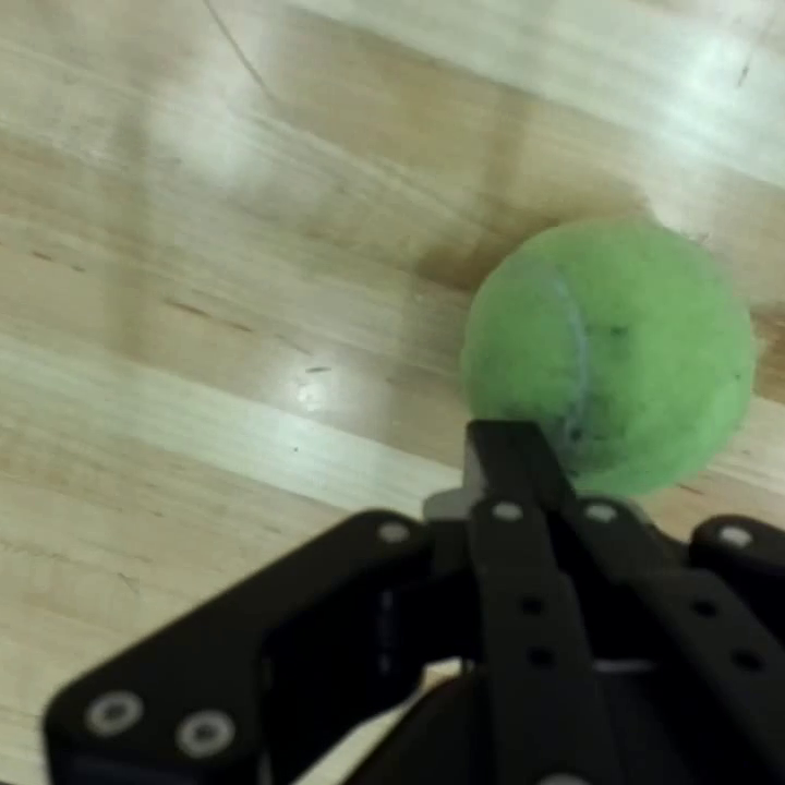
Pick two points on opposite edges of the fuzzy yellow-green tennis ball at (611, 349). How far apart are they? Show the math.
Actual size: about 6.1 cm
Edges: (494, 269), (735, 433)
Size in pixels = sqrt((735 - 494)^2 + (433 - 269)^2) = 292 px
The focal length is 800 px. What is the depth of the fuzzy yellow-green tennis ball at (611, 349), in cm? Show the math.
Depth = focal length * actual size / size in pixels = 800 * 6.1 / 292 = 16.7 cm
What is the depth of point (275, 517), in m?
0.253
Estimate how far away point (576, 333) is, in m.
0.157
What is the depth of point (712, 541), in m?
0.119
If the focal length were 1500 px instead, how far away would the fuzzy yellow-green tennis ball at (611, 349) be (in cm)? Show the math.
Depth = focal length * actual size / size in pixels = 1500 * 6.1 / 292 = 31.3 cm
